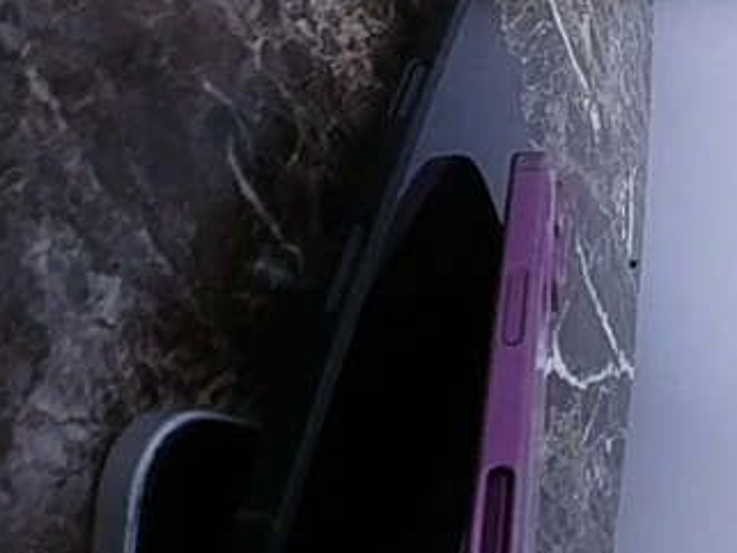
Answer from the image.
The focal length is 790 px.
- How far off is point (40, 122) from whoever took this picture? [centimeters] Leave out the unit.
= 8.6
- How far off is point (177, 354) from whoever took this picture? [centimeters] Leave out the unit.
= 10.6
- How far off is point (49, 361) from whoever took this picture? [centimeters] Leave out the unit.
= 8.7
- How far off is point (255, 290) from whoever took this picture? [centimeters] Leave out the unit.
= 12.1
